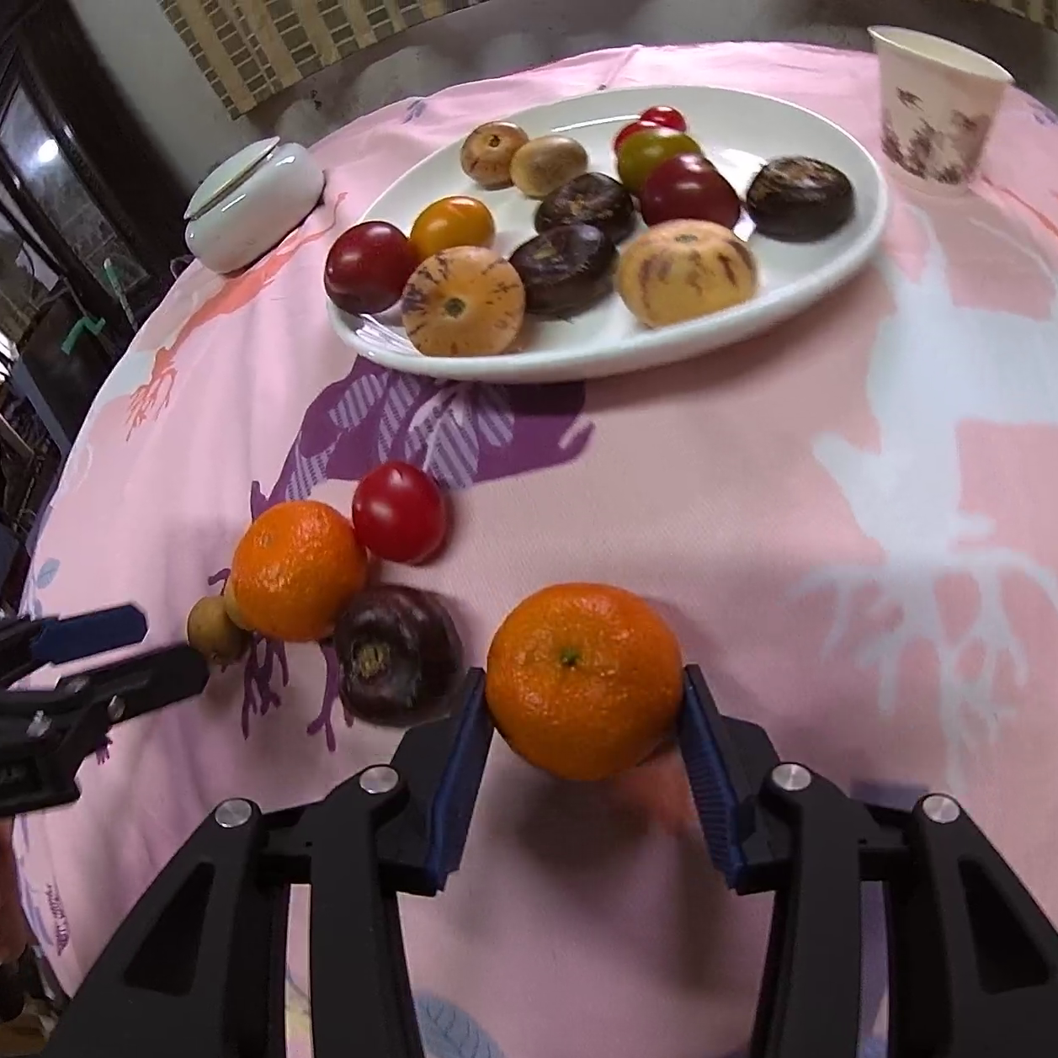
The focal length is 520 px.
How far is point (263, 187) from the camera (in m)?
0.28
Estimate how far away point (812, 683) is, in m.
0.12
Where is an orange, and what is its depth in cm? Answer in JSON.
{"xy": [582, 662], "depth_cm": 10.1}
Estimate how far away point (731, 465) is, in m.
0.15
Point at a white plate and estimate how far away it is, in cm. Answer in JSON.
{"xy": [741, 130], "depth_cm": 20.3}
